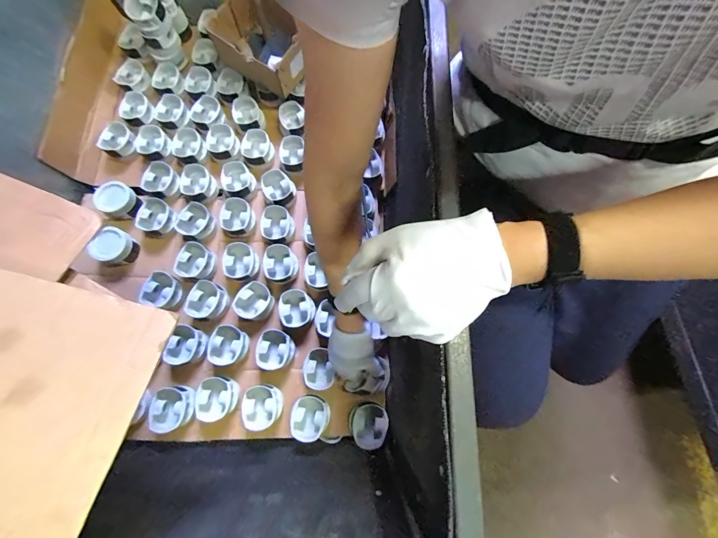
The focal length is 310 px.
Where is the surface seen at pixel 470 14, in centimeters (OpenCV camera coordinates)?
(7.1, -16.2, 19.9)

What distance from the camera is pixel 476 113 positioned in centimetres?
35.3

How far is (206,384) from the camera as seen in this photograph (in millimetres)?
591

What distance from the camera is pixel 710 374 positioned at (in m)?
0.649

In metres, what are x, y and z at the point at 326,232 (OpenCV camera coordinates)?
(-0.040, -0.045, 0.385)

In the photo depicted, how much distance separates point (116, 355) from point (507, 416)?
0.400 metres

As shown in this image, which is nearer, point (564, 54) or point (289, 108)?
point (564, 54)

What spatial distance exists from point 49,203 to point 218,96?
545mm

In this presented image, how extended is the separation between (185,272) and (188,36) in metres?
0.646

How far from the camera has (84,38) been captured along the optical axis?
2.452ft

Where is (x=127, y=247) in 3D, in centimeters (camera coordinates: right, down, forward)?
(-48.4, -4.5, 65.6)

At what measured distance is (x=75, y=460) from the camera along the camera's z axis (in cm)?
24.6

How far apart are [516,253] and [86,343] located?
0.378 metres

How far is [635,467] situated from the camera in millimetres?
848

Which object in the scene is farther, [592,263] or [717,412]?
[717,412]

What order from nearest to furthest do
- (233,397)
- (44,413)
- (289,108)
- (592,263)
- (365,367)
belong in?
(592,263) → (44,413) → (365,367) → (233,397) → (289,108)

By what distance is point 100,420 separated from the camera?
0.257m

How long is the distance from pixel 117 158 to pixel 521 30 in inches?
33.73

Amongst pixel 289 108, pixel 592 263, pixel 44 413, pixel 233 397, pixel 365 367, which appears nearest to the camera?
pixel 592 263

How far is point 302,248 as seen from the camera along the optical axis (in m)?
0.709

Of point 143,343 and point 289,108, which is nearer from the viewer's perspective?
point 143,343

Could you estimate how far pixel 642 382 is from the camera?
933 mm

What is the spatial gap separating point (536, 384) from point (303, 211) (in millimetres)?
565
